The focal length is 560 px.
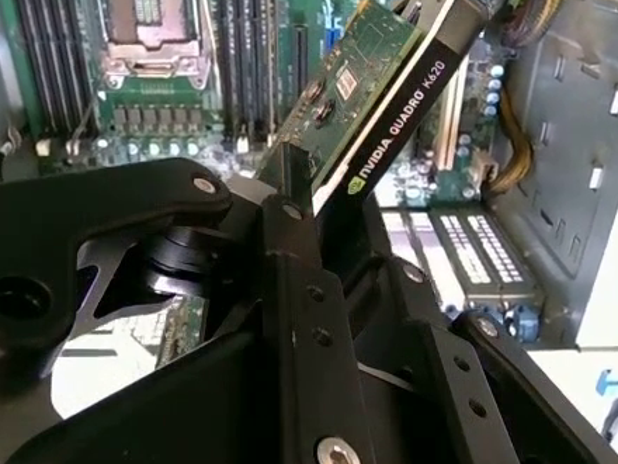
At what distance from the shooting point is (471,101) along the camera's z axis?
1.229 feet

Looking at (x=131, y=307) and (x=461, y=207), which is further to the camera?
(x=461, y=207)

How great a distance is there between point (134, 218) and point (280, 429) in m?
0.042

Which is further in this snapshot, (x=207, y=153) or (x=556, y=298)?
(x=207, y=153)

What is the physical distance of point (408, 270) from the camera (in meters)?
0.123

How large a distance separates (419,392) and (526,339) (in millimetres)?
252

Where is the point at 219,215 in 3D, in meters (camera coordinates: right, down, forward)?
(-0.017, -0.003, 0.106)

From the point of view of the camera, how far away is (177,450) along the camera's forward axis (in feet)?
0.214

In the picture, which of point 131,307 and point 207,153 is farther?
point 207,153

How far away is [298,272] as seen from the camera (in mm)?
95

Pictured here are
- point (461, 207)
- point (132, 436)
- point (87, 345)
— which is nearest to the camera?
point (132, 436)

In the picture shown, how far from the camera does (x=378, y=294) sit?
0.119 meters

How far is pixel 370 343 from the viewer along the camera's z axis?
112 mm

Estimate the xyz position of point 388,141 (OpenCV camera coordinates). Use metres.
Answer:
(0.019, -0.022, 0.135)

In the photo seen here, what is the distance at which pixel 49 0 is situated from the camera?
33.1 cm

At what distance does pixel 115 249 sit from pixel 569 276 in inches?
10.82

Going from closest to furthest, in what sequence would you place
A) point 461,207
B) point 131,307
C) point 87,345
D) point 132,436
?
point 132,436 < point 131,307 < point 87,345 < point 461,207

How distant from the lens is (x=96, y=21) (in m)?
0.340

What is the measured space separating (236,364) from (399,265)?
5.4 cm

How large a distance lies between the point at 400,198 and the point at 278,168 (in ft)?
0.920

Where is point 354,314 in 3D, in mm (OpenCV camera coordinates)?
(10, 18, 123)

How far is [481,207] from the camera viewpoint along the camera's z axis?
1.368 feet

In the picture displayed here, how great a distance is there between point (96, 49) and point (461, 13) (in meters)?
0.289
